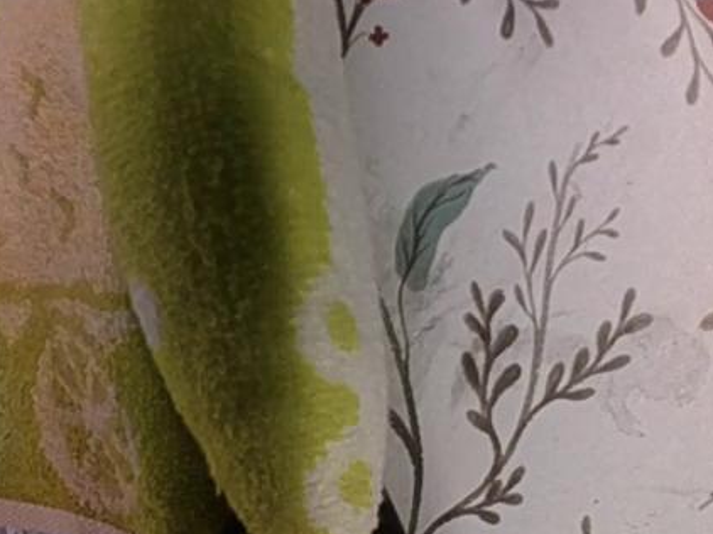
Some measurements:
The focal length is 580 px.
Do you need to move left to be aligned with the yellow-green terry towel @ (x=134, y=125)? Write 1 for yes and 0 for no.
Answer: 1
